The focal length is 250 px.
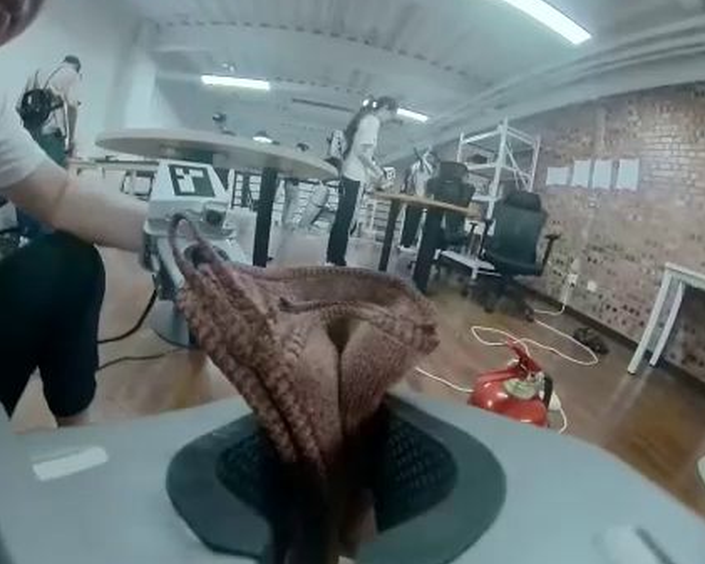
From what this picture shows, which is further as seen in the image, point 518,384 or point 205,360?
point 205,360

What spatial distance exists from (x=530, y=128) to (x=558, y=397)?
3120 millimetres

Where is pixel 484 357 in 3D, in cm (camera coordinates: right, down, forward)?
(65.0, 37.5, 114.6)

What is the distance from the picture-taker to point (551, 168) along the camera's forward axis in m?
2.160

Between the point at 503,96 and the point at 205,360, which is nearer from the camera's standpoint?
the point at 205,360

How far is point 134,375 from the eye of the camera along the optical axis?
59.7 centimetres

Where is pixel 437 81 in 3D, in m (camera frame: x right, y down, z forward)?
(1.218, -2.807, 2.859)

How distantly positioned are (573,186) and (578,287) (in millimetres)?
980

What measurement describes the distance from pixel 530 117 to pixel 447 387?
3359mm

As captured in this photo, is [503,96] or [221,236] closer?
[221,236]

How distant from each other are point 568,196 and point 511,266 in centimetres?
125.6

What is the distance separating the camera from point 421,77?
2.838 meters

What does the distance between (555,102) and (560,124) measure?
0.915ft

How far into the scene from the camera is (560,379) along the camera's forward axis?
3.191 feet

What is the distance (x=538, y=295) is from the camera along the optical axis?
7.638ft

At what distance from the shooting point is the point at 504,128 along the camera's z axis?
7.305 ft

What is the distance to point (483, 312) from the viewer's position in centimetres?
174.2

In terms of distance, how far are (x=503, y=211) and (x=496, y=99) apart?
1.916 m

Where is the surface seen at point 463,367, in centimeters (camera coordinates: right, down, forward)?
(48.8, 38.0, 104.5)

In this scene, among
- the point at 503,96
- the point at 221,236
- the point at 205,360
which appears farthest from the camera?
the point at 503,96

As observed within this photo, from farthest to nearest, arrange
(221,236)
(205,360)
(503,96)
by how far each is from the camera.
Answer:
(503,96)
(205,360)
(221,236)

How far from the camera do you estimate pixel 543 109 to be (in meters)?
2.133

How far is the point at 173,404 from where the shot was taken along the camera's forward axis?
55.8 centimetres
